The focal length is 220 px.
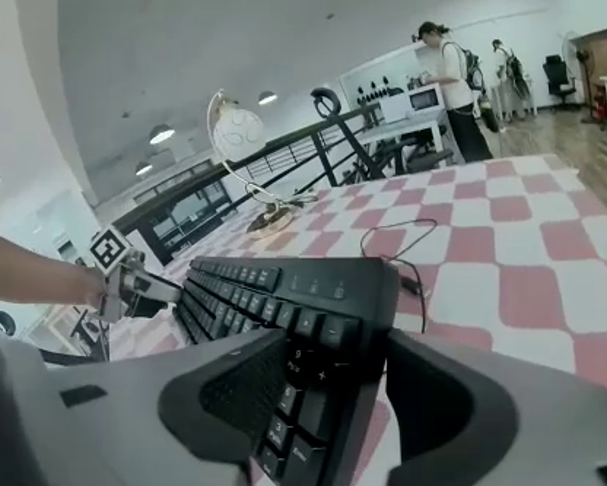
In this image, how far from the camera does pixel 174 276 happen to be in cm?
70.8

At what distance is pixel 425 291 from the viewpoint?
0.236m

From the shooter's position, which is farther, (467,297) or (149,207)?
(149,207)

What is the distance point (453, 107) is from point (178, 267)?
95.74 inches

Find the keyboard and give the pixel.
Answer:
(282, 283)

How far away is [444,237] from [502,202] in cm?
13.8

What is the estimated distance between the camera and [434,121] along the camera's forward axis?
137.9 centimetres

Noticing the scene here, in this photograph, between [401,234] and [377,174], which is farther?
[377,174]

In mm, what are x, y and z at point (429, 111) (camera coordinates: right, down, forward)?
(1146, -1224, 1613)

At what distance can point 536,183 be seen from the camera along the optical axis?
10.30 inches

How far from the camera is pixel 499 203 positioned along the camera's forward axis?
11.01 inches

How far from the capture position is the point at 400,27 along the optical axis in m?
3.591

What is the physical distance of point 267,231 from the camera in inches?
24.84

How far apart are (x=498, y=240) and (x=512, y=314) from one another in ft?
0.407

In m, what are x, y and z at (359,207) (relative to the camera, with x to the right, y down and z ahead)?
(0.137, -0.086, 0.522)

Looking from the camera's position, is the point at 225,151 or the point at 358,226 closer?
the point at 358,226

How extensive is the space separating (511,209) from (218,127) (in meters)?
0.646

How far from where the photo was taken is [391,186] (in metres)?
0.547
